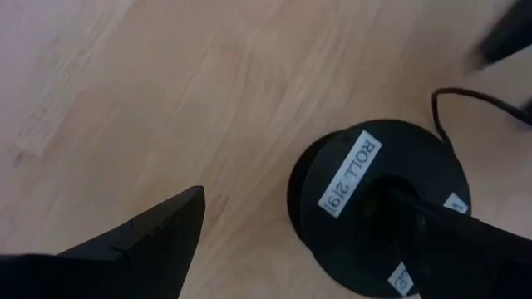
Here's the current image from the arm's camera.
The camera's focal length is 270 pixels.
Expressed in the hand's own frame, the displacement to the round spool @ column 344, row 235 is 18 millimetres right, 7 millimetres down and 14 millimetres back.
